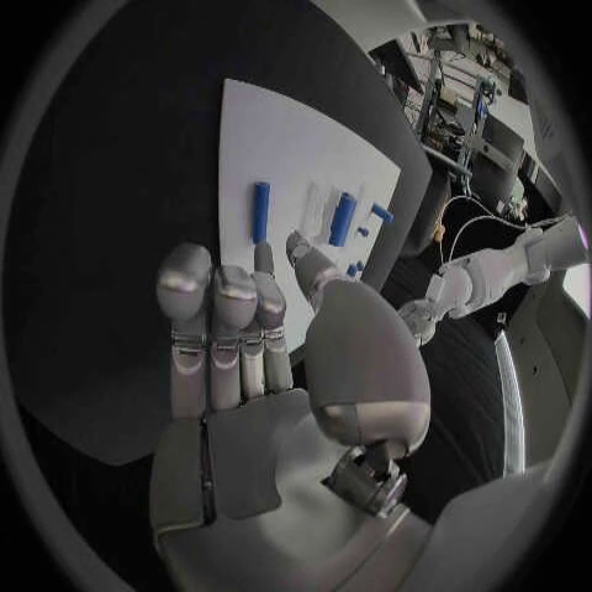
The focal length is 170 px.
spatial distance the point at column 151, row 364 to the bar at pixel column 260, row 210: 211 millimeters
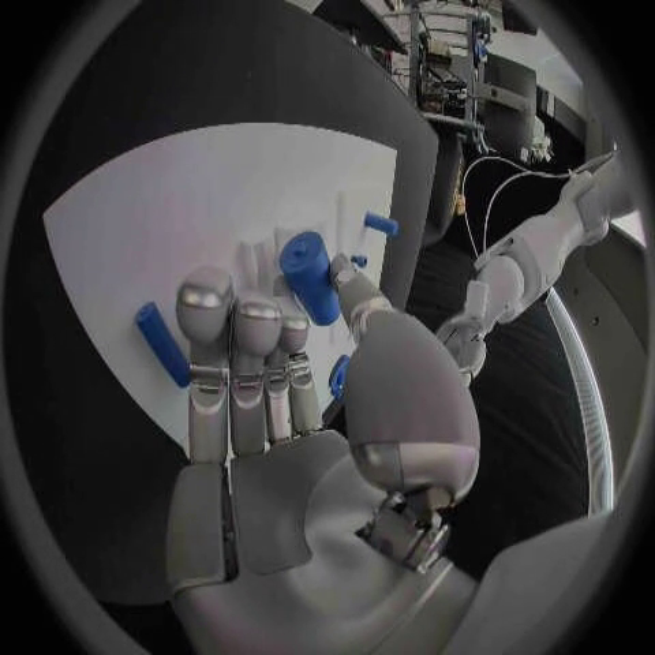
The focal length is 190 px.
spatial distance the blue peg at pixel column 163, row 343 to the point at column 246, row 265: 71 millimeters
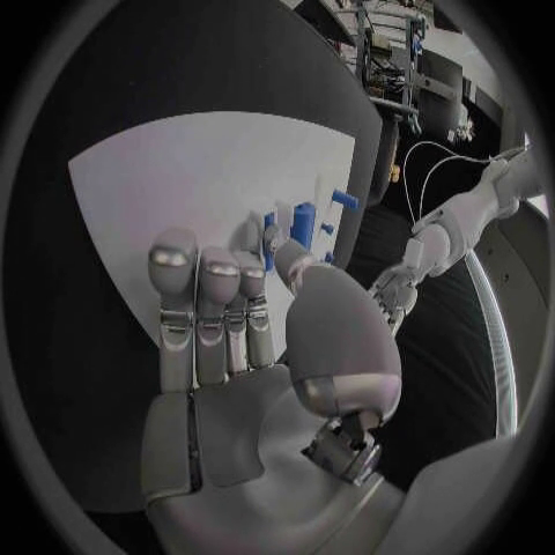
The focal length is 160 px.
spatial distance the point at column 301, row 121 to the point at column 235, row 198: 95 millimeters
